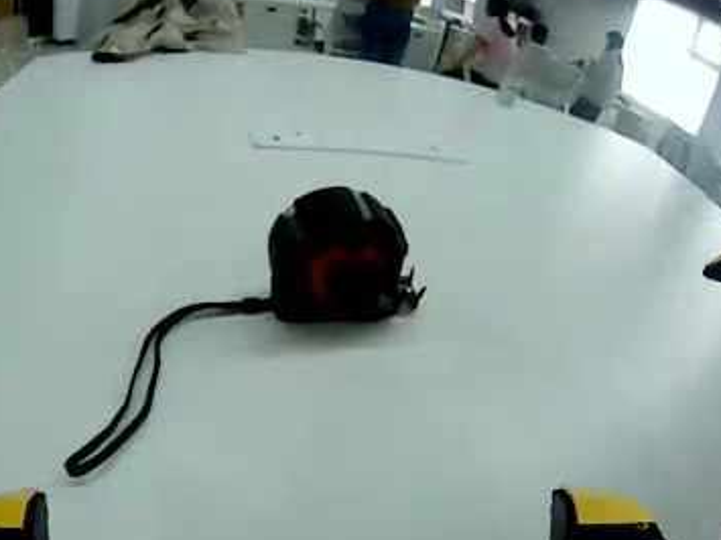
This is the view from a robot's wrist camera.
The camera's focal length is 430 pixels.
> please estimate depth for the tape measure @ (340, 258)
Estimated at 254 millimetres.
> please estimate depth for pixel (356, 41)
Estimated at 3084 millimetres.
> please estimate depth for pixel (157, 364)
Estimated at 225 millimetres.
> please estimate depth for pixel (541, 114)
Estimated at 1154 millimetres.
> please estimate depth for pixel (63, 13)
Estimated at 3705 millimetres.
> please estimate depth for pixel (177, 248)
Estimated at 314 millimetres.
